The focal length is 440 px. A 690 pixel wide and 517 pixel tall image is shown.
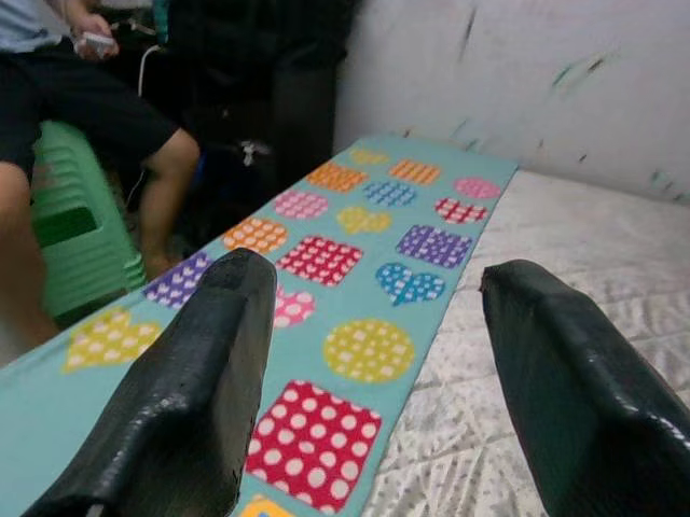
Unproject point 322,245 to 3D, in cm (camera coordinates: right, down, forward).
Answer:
(-3.9, -2.1, 88.5)

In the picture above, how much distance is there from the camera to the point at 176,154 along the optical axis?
3.646ft

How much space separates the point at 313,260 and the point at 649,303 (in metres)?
0.62

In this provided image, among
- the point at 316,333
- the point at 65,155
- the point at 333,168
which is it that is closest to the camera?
the point at 316,333

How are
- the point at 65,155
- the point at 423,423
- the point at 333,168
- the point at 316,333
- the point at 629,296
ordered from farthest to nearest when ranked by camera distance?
the point at 333,168
the point at 65,155
the point at 629,296
the point at 316,333
the point at 423,423

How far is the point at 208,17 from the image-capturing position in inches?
44.05

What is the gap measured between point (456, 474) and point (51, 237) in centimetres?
99.0

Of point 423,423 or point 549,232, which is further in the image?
point 549,232

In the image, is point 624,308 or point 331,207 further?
point 331,207

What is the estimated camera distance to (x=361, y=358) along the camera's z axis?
0.64m

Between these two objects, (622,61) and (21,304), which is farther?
(622,61)

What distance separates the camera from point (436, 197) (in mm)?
1097

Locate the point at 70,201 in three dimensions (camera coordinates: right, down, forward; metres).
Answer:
(-0.625, -0.124, 1.016)

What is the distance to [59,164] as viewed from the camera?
3.176 feet

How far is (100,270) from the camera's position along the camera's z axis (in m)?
1.12

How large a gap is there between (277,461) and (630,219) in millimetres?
1039

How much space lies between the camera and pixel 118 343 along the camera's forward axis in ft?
2.08

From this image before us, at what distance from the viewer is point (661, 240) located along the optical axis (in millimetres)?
1009

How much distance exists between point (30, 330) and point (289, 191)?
64.5 centimetres

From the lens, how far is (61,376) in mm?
582

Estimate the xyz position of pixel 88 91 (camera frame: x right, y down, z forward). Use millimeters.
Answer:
(-568, -371, 989)

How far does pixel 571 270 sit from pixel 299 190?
626mm

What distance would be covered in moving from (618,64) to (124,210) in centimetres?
137.1
